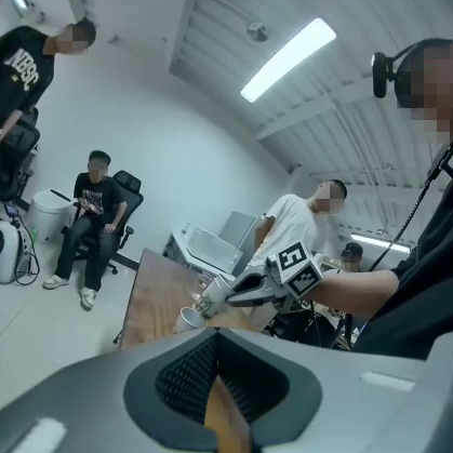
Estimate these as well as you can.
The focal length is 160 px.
The real width of the cup seen at (x=212, y=302) is roughly 5.9 centimeters.
In this image, the depth of the cup seen at (x=212, y=302) is roughly 34.3 centimeters.
